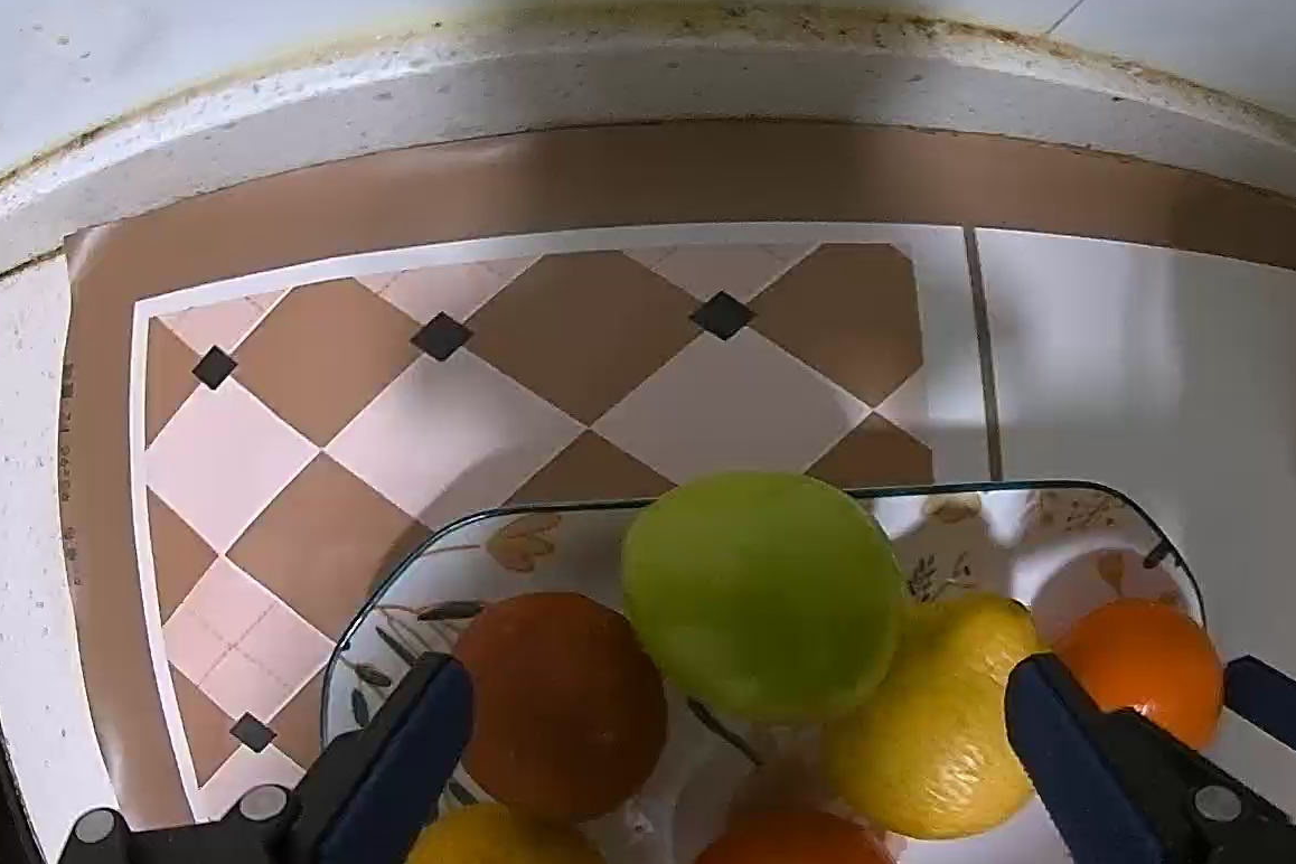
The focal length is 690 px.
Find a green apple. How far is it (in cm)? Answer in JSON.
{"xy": [764, 589], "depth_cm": 13.2}
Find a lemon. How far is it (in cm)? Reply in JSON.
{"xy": [920, 760], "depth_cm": 14.1}
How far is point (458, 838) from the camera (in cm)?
14.0
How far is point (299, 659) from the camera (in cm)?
17.9
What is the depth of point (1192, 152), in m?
0.212
